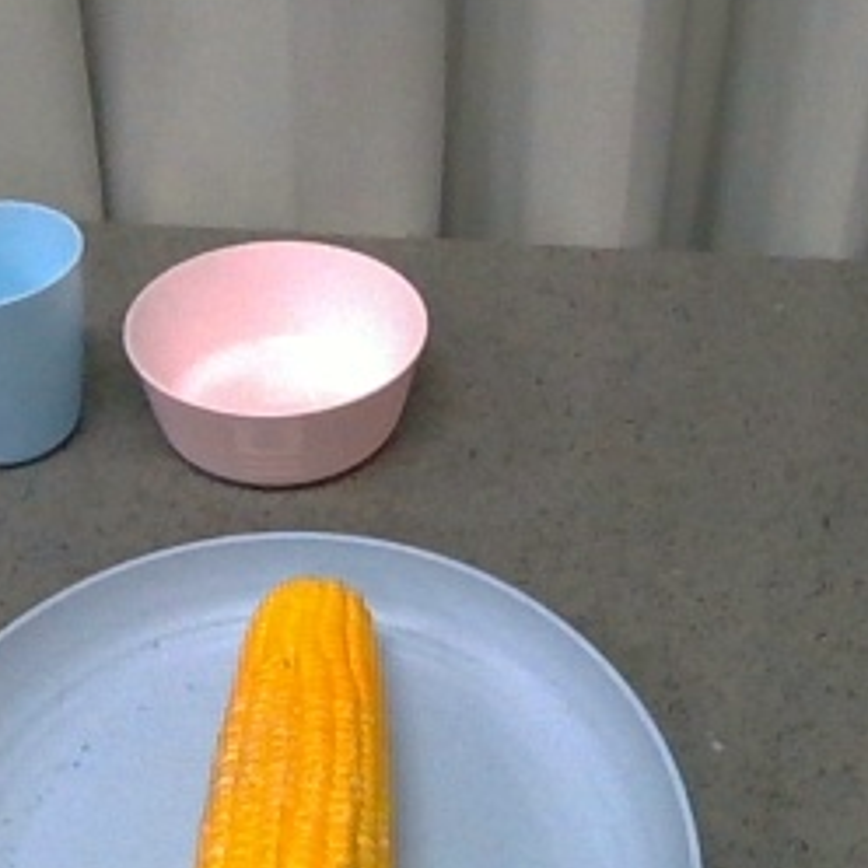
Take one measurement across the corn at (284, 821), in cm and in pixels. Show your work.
Real size ≈ 4.9 cm
Edges: (205, 819), (394, 824)
Size in the image = sqrt((394 - 205)^2 + (824 - 819)^2) = 189 px
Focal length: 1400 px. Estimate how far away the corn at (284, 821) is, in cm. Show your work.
Depth = focal length * real size / size in the image = 1400 * 4.9 / 189 = 36.3 cm
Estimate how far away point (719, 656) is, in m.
0.462
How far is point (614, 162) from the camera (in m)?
0.675
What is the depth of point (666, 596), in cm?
48.6
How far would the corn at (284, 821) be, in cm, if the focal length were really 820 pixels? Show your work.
Depth = focal length * real size / size in the image = 820 * 4.9 / 189 = 21.3 cm
